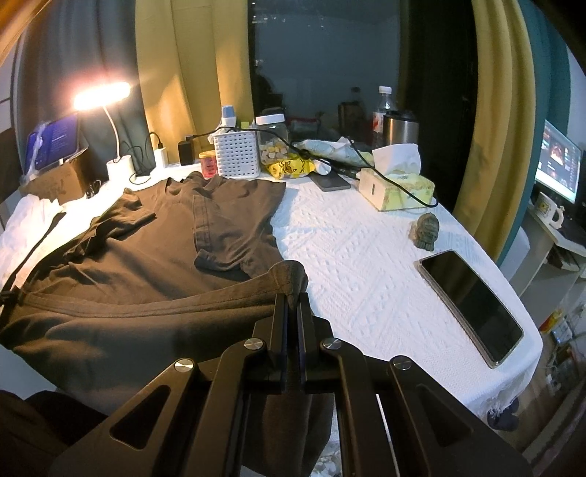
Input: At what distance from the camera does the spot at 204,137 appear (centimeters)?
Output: 54.0 centimeters.
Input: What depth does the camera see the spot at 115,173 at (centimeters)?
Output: 52.4 centimeters.
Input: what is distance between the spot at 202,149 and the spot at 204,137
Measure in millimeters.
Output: 37 millimeters.
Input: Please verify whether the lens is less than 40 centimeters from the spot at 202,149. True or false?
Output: False.
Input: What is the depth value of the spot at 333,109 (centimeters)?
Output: 69.8 centimeters.
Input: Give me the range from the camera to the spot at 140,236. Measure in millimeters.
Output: 317 millimeters.
